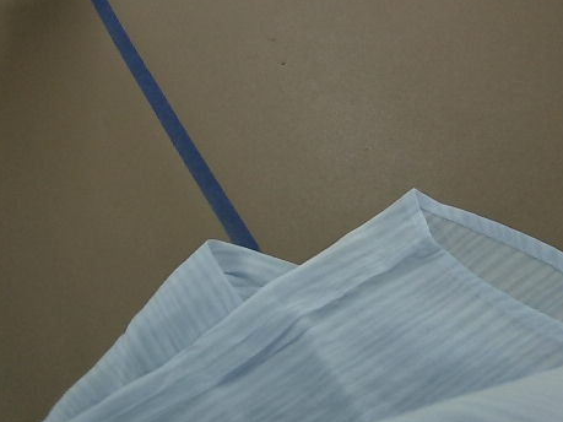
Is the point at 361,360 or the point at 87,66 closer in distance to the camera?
the point at 361,360

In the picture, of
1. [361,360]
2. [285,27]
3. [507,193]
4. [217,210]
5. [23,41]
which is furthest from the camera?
[23,41]

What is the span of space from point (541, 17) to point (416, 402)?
0.713 feet

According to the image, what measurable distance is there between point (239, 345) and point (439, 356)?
85mm

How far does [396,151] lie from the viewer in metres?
0.29

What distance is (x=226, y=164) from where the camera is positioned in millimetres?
307

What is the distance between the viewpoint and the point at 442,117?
294 millimetres

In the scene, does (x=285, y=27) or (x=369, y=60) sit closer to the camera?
(x=369, y=60)

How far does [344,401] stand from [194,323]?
0.247 feet

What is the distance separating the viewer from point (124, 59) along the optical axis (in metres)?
0.36

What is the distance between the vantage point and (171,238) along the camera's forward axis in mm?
292

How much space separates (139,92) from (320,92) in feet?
0.37

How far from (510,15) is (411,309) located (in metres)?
0.18

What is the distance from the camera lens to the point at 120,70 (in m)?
0.35

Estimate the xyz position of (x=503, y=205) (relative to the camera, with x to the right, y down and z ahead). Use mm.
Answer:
(102, -3, 264)

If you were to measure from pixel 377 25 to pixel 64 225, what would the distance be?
21.1 cm

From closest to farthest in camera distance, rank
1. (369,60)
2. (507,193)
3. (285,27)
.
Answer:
(507,193) < (369,60) < (285,27)

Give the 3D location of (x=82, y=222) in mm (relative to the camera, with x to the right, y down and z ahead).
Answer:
(-108, 6, 307)

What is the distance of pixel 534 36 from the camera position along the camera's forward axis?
12.02 inches

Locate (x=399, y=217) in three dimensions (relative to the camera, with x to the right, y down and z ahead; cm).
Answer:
(5.6, 0.3, 26.9)

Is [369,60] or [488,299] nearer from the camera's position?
[488,299]

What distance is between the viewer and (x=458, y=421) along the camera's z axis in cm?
18.4

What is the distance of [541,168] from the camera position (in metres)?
0.27
